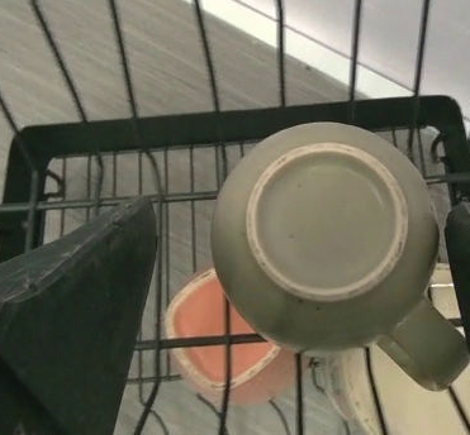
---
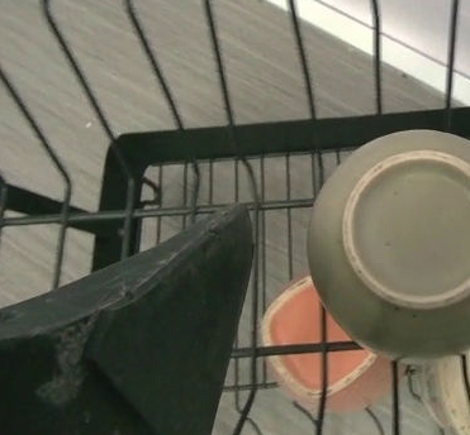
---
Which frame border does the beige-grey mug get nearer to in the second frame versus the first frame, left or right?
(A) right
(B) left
(A)
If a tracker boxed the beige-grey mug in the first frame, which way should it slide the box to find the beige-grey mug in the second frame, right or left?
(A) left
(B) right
(B)
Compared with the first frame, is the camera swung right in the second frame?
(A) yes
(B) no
(B)
